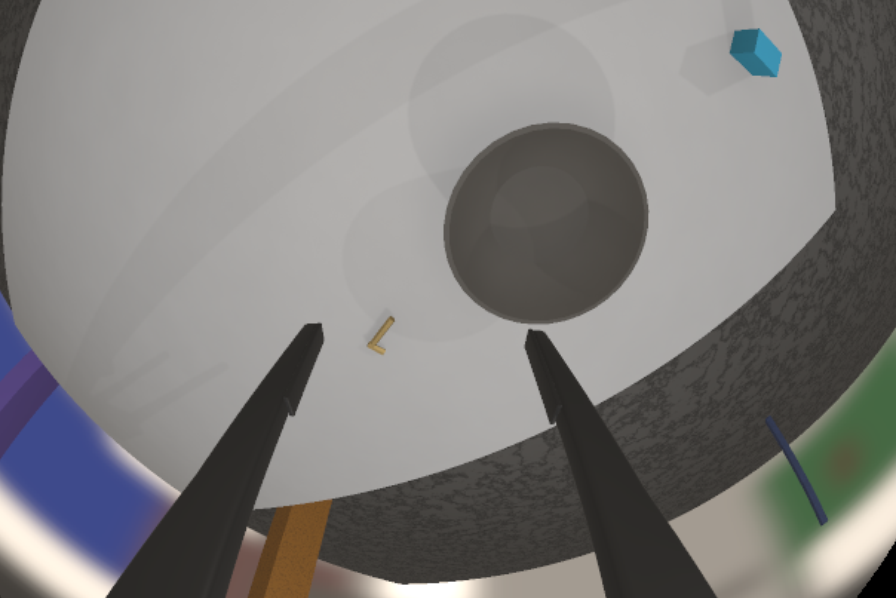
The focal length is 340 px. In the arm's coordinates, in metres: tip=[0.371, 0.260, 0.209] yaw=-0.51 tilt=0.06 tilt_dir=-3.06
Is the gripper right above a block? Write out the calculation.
Block: pixel (749, 60)
Spot straight below the gripper: (437, 219)
Offset right in the image ≈ 0.208 m
Offset up in the image ≈ 0.143 m
Image right, in the arm's axes = (cos(yaw), sin(yaw)) = (cos(-0.51), sin(-0.51)) = (0.873, -0.488)
Image up, in the arm's axes = (-sin(yaw), cos(yaw)) = (0.488, 0.873)
Move = offset right · image right + offset up · image up = 0.208 · (0.873, -0.488) + 0.143 · (0.488, 0.873) = (0.251, 0.023) m
Target = tip + move = (0.371, 0.260) + (0.251, 0.023) = (0.622, 0.283) m
Length of the move = √(0.251² + 0.023²) = 0.252 m
Lined up (within 0.02 m)? 0.252 ≥ 0.02, so no
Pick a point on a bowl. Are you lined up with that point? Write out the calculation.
Bowl: pixel (546, 223)
Spot straight below the gripper: (437, 219)
Offset right in the image ≈ 0.068 m
Offset up in the image ≈ 0.003 m
Image right, in the arm's axes = (cos(yaw), sin(yaw)) = (cos(-0.51), sin(-0.51)) = (0.873, -0.488)
Image up, in the arm's axes = (-sin(yaw), cos(yaw)) = (0.488, 0.873)
Move = offset right · image right + offset up · image up = 0.068 · (0.873, -0.488) + 0.003 · (0.488, 0.873) = (0.061, -0.031) m
Target = tip + move = (0.371, 0.260) + (0.061, -0.031) = (0.432, 0.229) m
Length of the move = √(0.061² + (-0.031)²) = 0.068 m
Lined up (within 0.02 m)? 0.068 ≥ 0.02, so no
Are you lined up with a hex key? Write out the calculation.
Hex key: pixel (380, 336)
Spot straight below the gripper: (437, 219)
Offset right in the image ≈ -0.039 m
Offset up in the image ≈ -0.094 m
Image right, in the arm's axes = (cos(yaw), sin(yaw)) = (cos(-0.51), sin(-0.51)) = (0.873, -0.488)
Image up, in the arm's axes = (-sin(yaw), cos(yaw)) = (0.488, 0.873)
Move = offset right · image right + offset up · image up = -0.039 · (0.873, -0.488) + (-0.094) · (0.488, 0.873) = (-0.080, -0.063) m
Target = tip + move = (0.371, 0.260) + (-0.080, -0.063) = (0.291, 0.197) m
Length of the move = √((-0.080)² + (-0.063)²) = 0.102 m
Lined up (within 0.02 m)? 0.102 ≥ 0.02, so no
